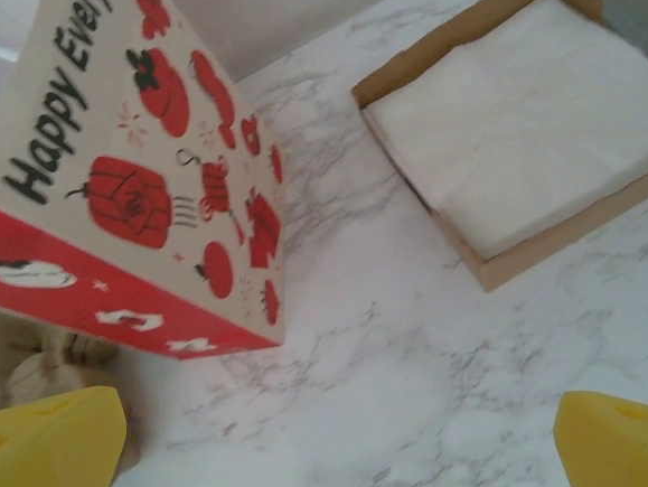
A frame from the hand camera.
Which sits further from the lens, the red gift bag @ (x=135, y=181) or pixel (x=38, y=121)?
Farther: the red gift bag @ (x=135, y=181)

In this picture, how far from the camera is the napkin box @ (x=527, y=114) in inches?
13.7 inches, roughly.

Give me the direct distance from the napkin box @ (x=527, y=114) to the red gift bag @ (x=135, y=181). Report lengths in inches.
Approximately 11.7 inches.

